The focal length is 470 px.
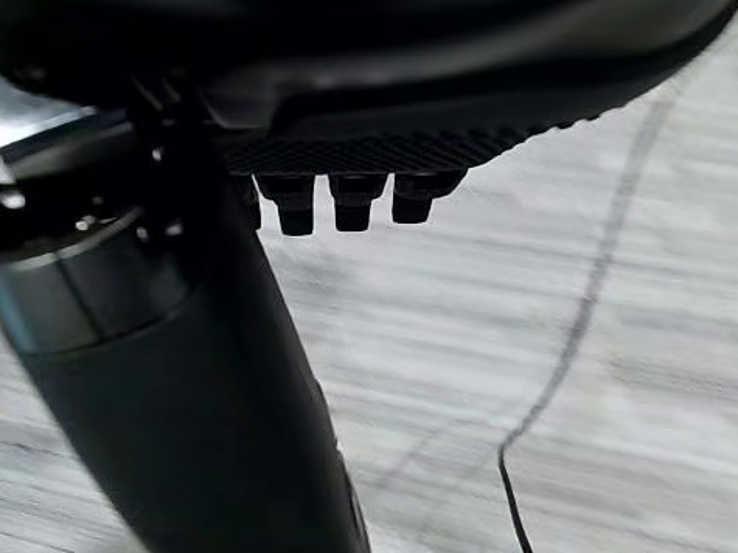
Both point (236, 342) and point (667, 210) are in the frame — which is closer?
point (236, 342)

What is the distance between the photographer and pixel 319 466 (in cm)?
8.0

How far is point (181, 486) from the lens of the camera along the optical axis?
0.066 meters

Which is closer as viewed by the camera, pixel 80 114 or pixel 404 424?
pixel 80 114

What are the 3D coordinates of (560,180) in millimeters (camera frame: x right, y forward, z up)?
(254, 678, 126)

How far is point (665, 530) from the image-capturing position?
22.55 inches

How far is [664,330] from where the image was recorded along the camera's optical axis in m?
0.624

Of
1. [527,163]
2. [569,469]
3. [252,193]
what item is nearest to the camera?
[252,193]

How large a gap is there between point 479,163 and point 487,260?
0.584m

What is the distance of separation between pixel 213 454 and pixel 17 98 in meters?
0.051

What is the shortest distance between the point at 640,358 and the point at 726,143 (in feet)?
1.009

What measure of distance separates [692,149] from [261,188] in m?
0.737

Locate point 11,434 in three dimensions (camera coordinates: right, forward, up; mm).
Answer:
(-510, 607, -224)

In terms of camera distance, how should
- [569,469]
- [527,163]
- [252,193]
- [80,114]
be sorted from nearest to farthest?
[80,114] < [252,193] < [569,469] < [527,163]

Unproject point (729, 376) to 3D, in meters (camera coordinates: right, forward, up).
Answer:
(0.435, 0.608, -0.124)

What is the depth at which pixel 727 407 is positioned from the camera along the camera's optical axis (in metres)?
0.600

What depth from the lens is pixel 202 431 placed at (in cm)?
6.3

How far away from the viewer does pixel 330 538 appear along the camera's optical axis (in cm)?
8.7

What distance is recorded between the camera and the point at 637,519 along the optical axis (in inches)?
22.67

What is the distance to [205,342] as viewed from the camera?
0.192 ft

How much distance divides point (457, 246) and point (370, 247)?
11.8 cm

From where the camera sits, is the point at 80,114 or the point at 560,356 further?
the point at 560,356

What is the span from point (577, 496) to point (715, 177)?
446mm
